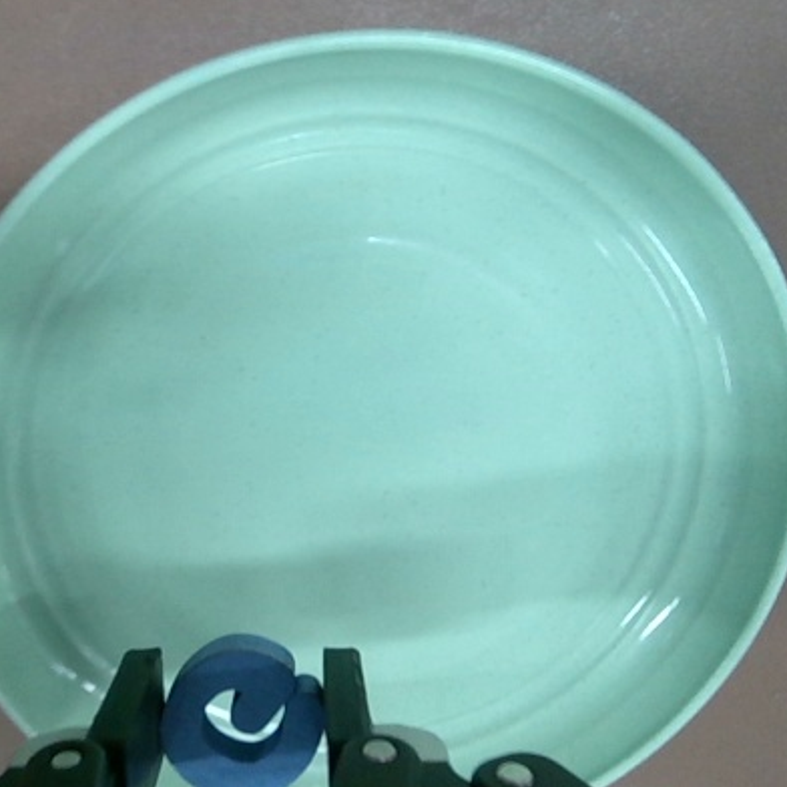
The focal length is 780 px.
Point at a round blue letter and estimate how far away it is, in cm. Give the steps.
Position in the image: (243, 771)
Edges: (184, 664), (298, 778)
Span in pixels = √((298 − 184)² + (778 − 664)²) = 161 px
True span ≈ 3.1 cm
Distance from the camera = focal length × true span / span in pixels = 780 × 3.1 / 161 = 15.0 cm
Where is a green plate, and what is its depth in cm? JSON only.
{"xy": [388, 384], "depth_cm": 18.5}
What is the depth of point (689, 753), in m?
0.23
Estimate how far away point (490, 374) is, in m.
0.18
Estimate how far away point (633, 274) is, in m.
0.17
